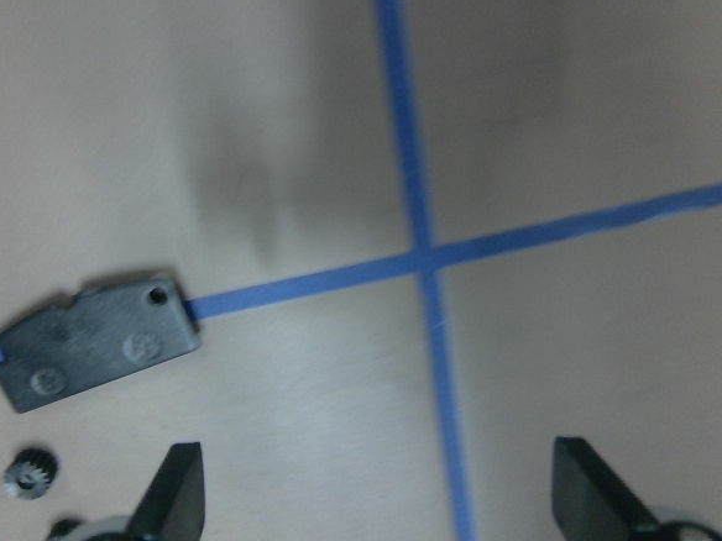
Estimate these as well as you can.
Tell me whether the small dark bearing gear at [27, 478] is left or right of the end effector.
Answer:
Going by the photo, left.
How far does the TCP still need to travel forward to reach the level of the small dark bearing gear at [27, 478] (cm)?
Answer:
Still 10.4 centimetres.
